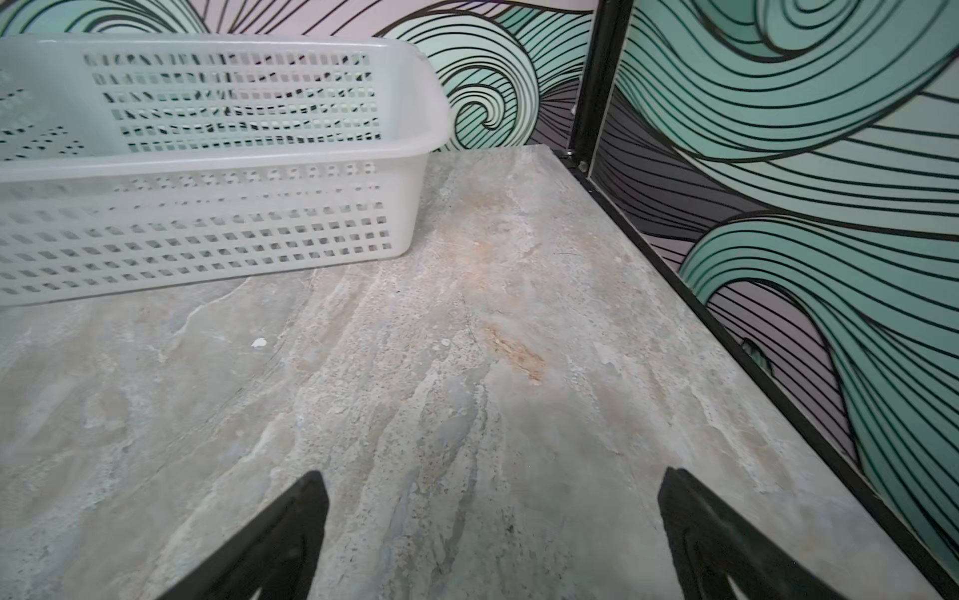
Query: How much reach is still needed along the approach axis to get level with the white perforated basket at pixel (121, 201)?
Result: Estimated 0.12 meters.
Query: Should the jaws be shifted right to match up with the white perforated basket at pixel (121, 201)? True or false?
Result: false
